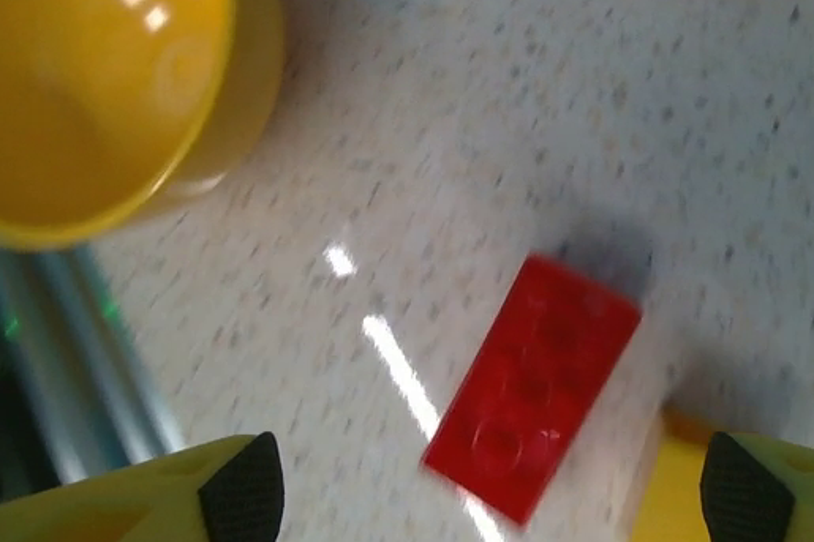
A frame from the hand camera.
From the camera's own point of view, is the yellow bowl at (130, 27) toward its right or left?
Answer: left
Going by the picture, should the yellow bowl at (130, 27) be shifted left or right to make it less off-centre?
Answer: right
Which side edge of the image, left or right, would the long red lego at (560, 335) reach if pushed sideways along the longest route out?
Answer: left
